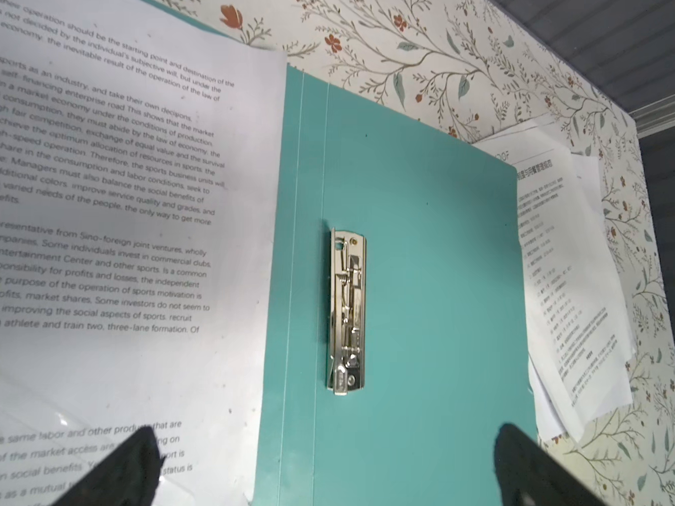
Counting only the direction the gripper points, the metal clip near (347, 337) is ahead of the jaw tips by 11.2 cm.
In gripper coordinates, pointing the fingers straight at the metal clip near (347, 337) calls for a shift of 1.6 cm right and 5.8 cm down.
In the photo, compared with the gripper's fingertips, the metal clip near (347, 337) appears higher.
